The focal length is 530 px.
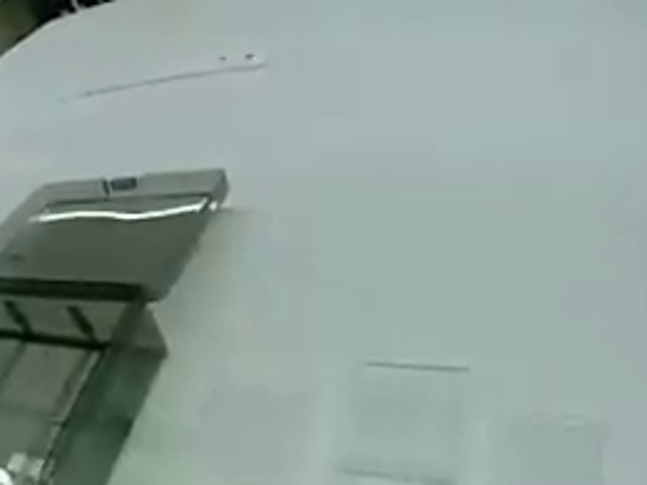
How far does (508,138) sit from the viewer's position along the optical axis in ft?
1.248

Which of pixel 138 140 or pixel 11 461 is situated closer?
pixel 11 461

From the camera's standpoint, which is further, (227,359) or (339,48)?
(339,48)

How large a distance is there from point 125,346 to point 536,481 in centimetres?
19.1

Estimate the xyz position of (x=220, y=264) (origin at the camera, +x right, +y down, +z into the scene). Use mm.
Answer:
(-63, 14, 318)

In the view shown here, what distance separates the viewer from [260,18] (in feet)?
2.343

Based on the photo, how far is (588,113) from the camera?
0.398 meters

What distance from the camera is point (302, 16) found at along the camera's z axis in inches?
27.06

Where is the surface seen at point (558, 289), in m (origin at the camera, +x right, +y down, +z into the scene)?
(0.130, 0.022, 0.266)

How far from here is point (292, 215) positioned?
0.345m

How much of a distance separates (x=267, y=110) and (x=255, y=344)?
0.269m

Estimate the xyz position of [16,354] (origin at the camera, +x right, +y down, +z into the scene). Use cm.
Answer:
(-18.8, 6.8, 27.8)

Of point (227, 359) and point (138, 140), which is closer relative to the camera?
point (227, 359)

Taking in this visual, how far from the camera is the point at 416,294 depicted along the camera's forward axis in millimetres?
277

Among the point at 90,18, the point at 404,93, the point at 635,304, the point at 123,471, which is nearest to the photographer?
the point at 123,471

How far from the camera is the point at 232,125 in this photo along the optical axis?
0.459 m

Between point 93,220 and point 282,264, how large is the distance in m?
0.158

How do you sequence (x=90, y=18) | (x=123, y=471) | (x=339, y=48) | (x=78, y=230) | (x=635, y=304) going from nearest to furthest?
(x=123, y=471)
(x=635, y=304)
(x=78, y=230)
(x=339, y=48)
(x=90, y=18)

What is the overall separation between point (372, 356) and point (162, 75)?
48.3cm

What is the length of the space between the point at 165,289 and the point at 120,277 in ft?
0.209

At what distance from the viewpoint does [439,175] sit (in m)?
0.355

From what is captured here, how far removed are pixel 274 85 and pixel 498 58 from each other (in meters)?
0.232

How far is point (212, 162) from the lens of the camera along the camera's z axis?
0.414 metres
